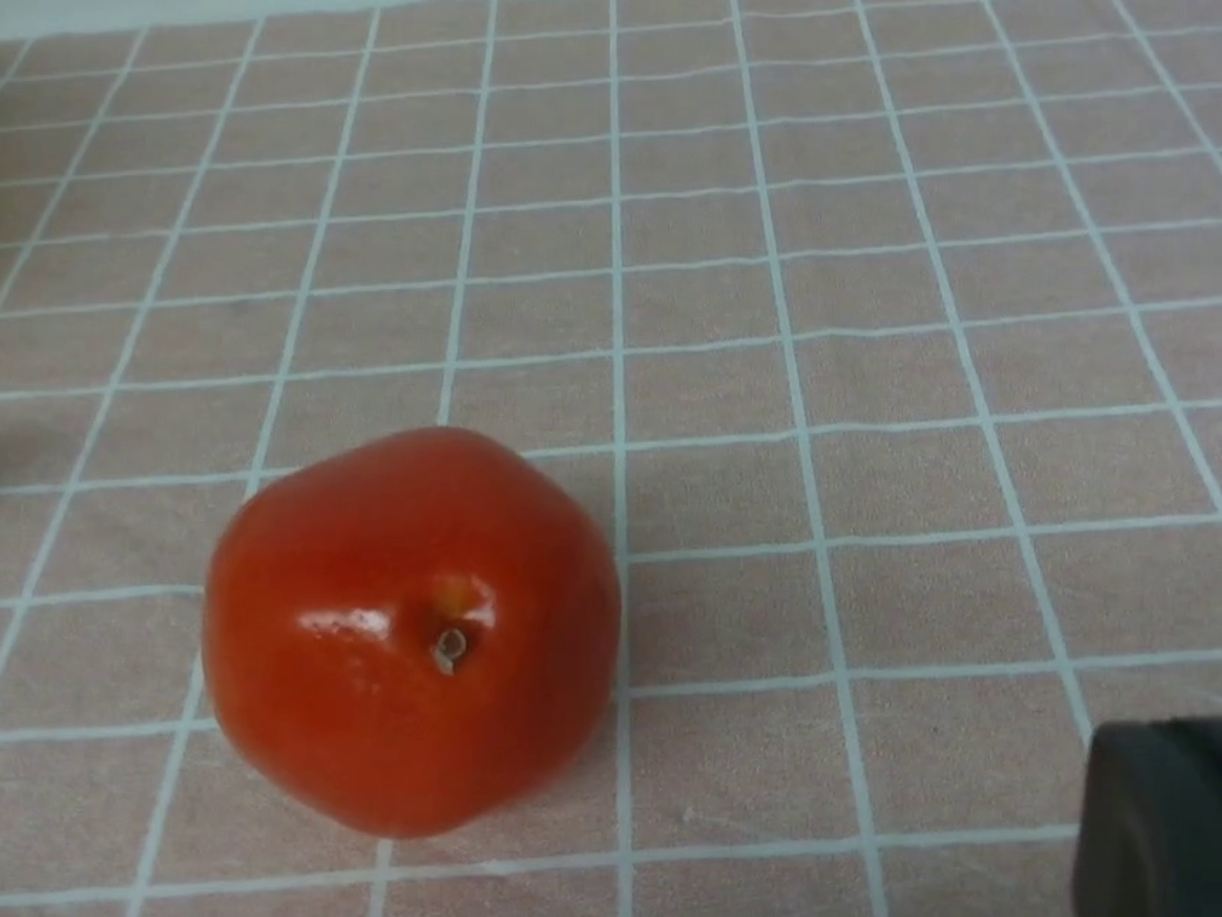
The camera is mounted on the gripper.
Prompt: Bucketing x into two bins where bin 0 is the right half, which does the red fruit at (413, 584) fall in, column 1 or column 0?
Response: Column 1

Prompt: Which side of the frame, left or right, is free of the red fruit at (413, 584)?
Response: Right

